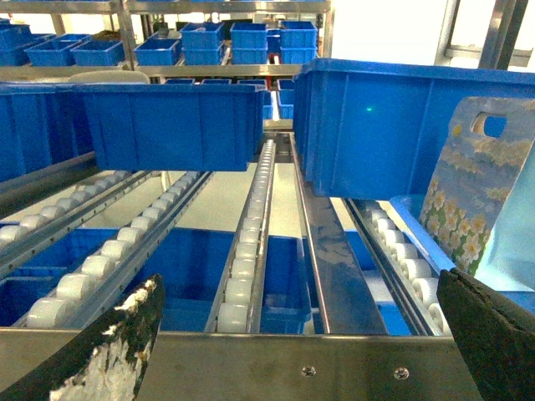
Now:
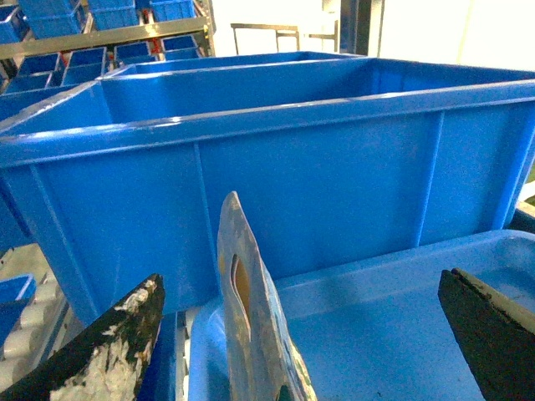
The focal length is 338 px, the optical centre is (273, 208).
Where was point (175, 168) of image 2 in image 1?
[417, 96]
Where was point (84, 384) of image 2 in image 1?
on the gripper
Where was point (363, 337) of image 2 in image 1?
hidden
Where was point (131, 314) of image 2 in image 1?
on the gripper
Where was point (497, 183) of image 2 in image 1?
out of view
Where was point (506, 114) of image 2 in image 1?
out of view
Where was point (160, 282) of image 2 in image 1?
on the gripper
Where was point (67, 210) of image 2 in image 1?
[351, 110]
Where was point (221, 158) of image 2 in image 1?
[443, 95]
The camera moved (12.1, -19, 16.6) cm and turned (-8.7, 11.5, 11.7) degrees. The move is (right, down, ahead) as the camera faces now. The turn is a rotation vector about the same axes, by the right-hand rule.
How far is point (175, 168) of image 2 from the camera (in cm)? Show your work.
Same point in image 1: (417, 96)
Lens distortion: small
Without the rotation = (417, 96) rotated by (8.7, -11.5, -11.7) degrees = (319, 23)
Shift in y = 23 - 168 = -145 px
Pixels from centre = 23 - 208 = -185 px
Depth = (focal length × move down - pixels from centre × move ahead) / shift = (338 × (-19) - (-185) × 16.6) / (-145) = (-6422 - (-3071)) / (-145) = -3351 / (-145) = 23.1 cm
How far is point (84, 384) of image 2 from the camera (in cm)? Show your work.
Same point in image 1: it moves with the camera, so can't triangulate
Depth by eye ≈ 6.4 cm
